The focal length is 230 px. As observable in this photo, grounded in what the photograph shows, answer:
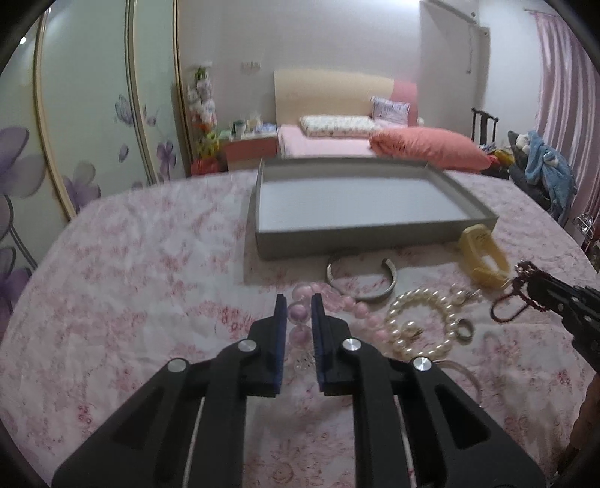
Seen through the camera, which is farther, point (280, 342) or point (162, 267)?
point (162, 267)

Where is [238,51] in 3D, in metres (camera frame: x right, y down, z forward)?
(-0.542, -1.724, 1.456)

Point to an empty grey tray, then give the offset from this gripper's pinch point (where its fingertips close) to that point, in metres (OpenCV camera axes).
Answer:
(360, 240), offset (0.061, -0.039, 0.092)

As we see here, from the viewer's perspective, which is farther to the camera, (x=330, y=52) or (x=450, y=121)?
(x=450, y=121)

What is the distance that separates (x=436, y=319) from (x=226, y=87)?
225.8 centimetres

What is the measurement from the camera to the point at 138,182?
1.125 meters

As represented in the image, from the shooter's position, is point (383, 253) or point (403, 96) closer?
point (383, 253)

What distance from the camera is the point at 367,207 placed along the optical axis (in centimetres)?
30.5

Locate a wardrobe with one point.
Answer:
(94, 131)

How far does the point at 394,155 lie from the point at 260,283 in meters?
1.281

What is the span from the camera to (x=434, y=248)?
0.237 m

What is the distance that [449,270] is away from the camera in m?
0.209

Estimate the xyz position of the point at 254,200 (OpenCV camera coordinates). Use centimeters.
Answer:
(-6.4, -6.3, 32.1)

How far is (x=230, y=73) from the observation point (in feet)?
5.203

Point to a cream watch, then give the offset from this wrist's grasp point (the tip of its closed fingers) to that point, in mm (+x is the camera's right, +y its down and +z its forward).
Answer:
(484, 255), offset (236, -21, 94)

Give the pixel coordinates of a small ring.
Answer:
(465, 330)

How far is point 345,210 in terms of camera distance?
29.6 centimetres

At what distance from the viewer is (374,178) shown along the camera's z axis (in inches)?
14.80

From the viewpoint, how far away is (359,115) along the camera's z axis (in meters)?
1.924

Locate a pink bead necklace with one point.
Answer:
(360,312)

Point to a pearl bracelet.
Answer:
[443, 338]

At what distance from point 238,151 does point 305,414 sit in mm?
1945

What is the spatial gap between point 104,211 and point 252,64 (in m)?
1.983
